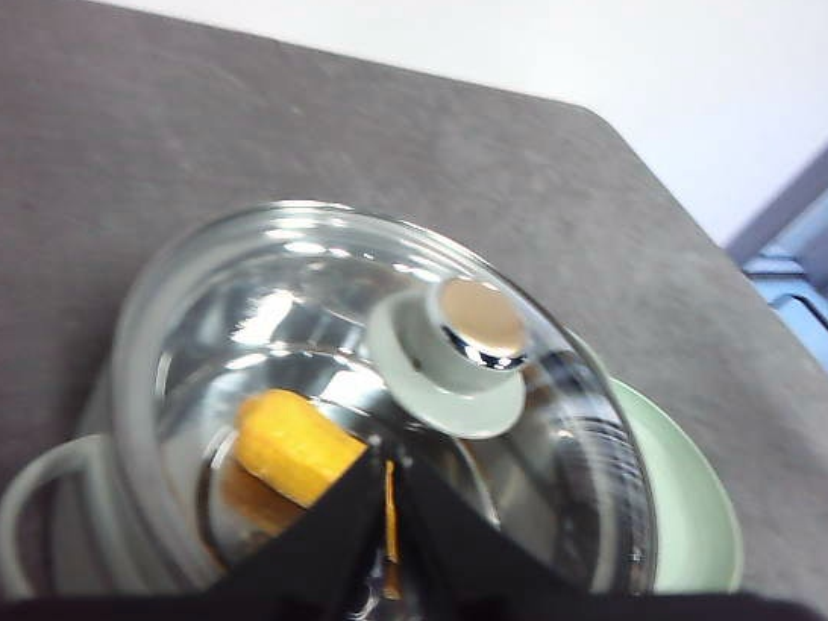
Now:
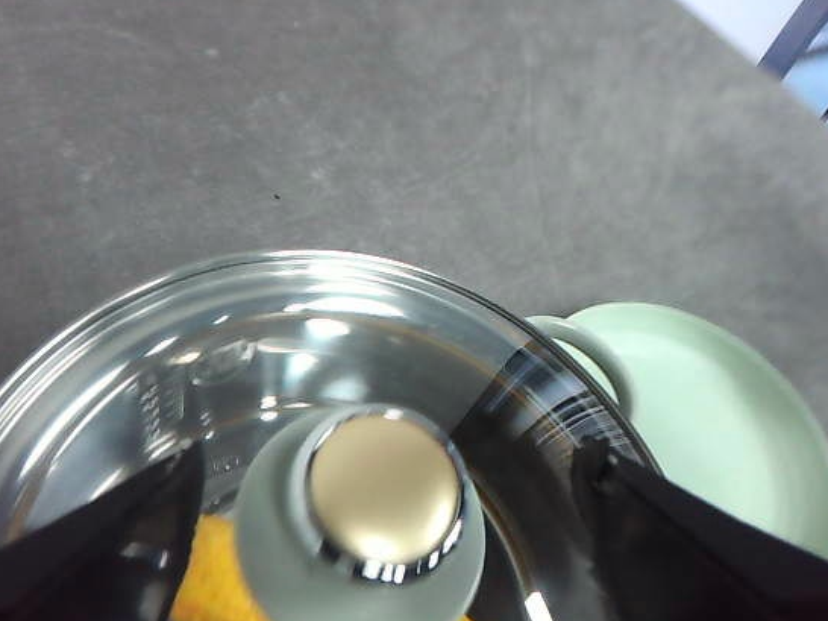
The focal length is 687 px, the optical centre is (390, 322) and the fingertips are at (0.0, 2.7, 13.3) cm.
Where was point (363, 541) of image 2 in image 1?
[466, 337]
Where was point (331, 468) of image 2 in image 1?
[451, 300]
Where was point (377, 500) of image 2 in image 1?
[476, 323]
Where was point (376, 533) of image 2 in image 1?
[474, 339]
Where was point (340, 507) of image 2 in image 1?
[455, 319]
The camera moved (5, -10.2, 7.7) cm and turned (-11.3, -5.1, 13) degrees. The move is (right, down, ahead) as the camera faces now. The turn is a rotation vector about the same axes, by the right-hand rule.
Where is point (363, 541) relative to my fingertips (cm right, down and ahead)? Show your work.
In image 1: (466, 337)
Lens distortion: small
Without the rotation = (466, 337) rotated by (11.3, 5.1, -13) degrees = (516, 175)
Shift in y = 175 - 541 = -366 px
Pixels from centre = 175 - 322 = -147 px
Depth = (focal length * move down - pixels from centre * move ahead) / shift = (687 * (-10.2) - (-147) * 7.7) / (-366) = (-7007.4 - (-1131.9)) / (-366) = -5875.5 / (-366) = 16.1 cm
Right of the camera = (x - centre x) * depth / focal length = (363 - 390) * 16.1 / 687 = -0.6 cm
Down from the camera = (y - centre y) * depth / focal length = (541 - 322) * 16.1 / 687 = 5.1 cm
From the fingertips = (right, down, depth) - fingertips = (-0.6, 5.1, 16.1) - (0.0, 2.7, 13.3) = (-0.6, 2.4, 2.8) cm
Is that point where the fingertips would close? no
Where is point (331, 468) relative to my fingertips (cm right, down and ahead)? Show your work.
In image 1: (451, 300)
Lens distortion: small
Without the rotation = (451, 300) rotated by (11.3, 5.1, -13) degrees = (493, 141)
Shift in y = 141 - 468 = -327 px
Pixels from centre = 141 - 322 = -181 px
Depth = (focal length * move down - pixels from centre * move ahead) / shift = (687 * (-10.2) - (-181) * 7.7) / (-327) = (-7007.4 - (-1393.7)) / (-327) = -5613.7 / (-327) = 17.2 cm
Right of the camera = (x - centre x) * depth / focal length = (331 - 390) * 17.2 / 687 = -1.5 cm
Down from the camera = (y - centre y) * depth / focal length = (468 - 322) * 17.2 / 687 = 3.7 cm
From the fingertips = (right, down, depth) - fingertips = (-1.5, 3.7, 17.2) - (0.0, 2.7, 13.3) = (-1.5, 1.0, 3.9) cm
Is that point where the fingertips would close? no
